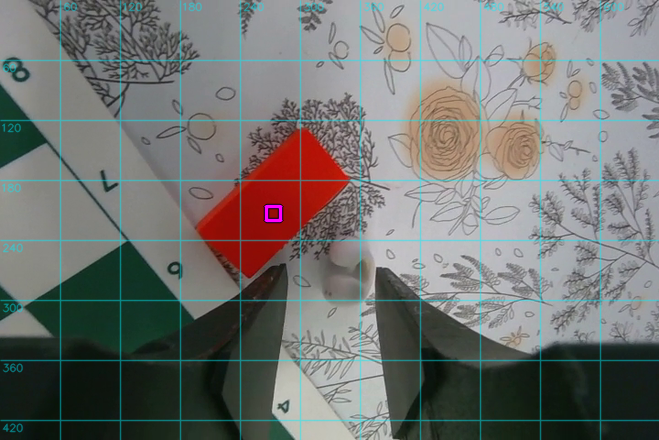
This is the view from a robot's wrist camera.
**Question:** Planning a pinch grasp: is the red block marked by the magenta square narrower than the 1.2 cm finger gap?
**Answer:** no

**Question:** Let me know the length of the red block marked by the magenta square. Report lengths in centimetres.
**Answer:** 5.1 cm

